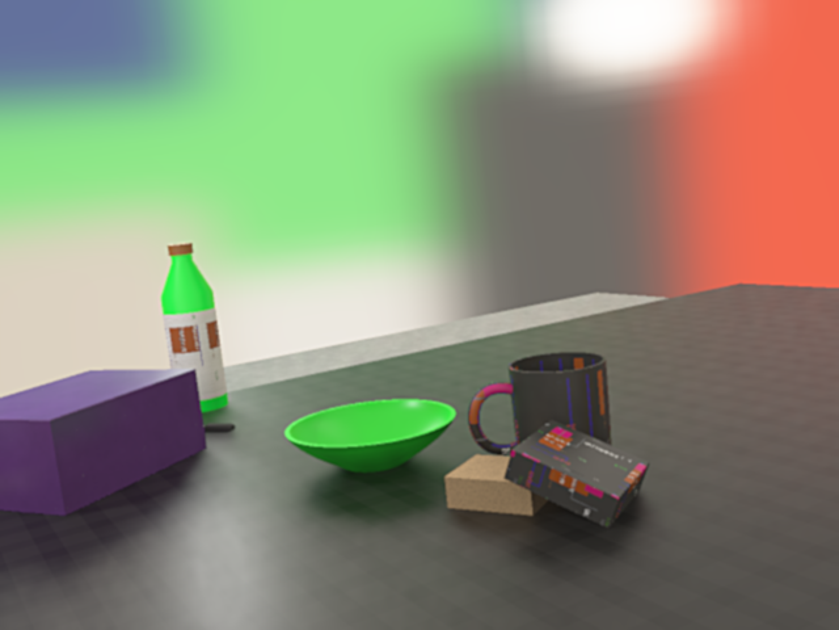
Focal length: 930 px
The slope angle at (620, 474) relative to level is 22 degrees.
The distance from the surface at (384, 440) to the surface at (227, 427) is 22.0 centimeters.
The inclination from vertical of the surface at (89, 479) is 0 degrees.
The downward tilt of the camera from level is 8 degrees.
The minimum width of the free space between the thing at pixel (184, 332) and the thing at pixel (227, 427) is 9.7 centimeters.
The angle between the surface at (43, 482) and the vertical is 0 degrees.
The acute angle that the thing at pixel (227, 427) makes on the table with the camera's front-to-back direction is 68 degrees.
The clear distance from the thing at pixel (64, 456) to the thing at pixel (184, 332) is 13.0 centimeters.
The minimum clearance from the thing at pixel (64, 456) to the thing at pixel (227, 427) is 5.2 centimeters.
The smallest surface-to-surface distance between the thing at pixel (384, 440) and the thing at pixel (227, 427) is 16.2 centimeters.
